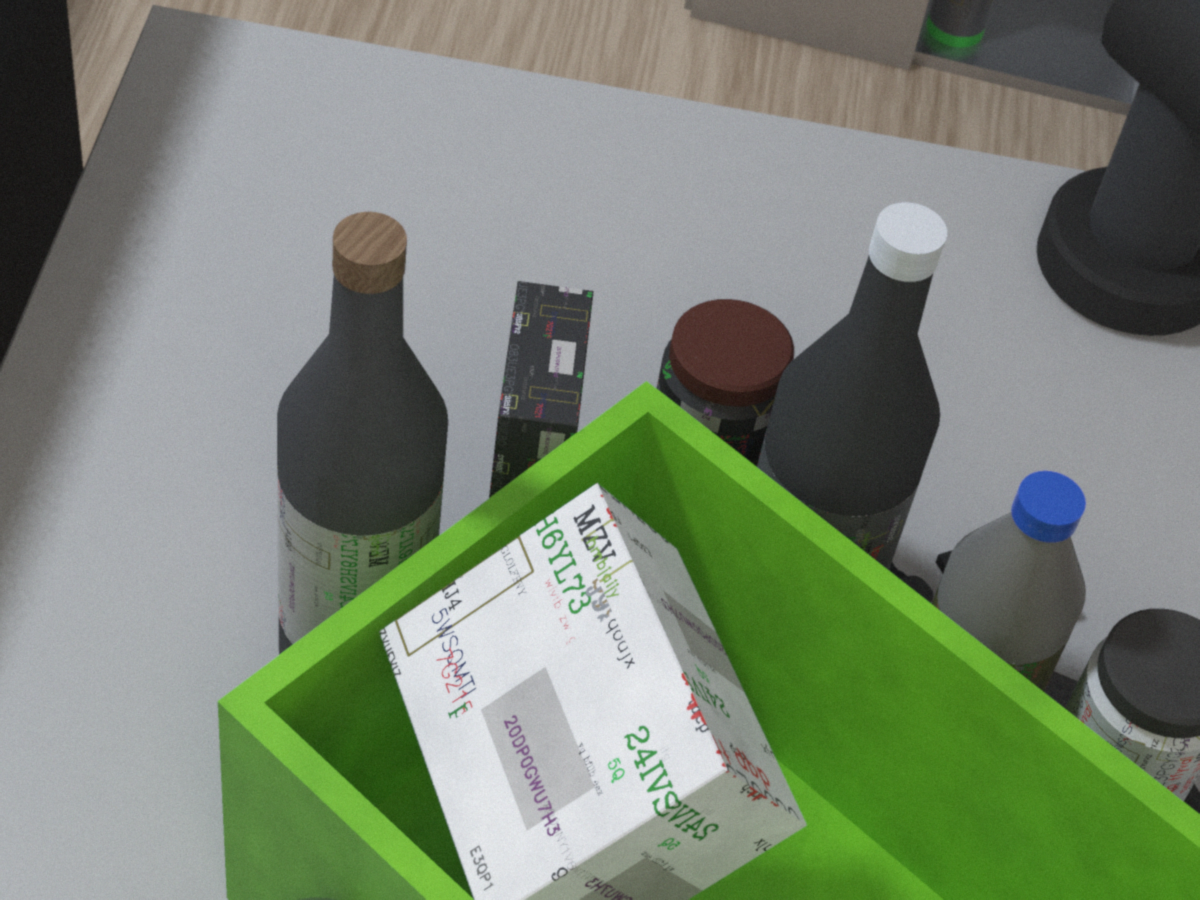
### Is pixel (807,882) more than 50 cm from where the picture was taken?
yes

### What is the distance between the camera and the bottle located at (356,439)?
97.1 cm

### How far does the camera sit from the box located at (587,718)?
88.9 cm

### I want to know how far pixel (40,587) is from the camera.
115.4 cm

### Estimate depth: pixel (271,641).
114.8 cm

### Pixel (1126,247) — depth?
132.8 cm

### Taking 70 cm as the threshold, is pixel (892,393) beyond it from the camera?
yes

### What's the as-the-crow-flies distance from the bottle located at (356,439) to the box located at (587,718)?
17.0 cm

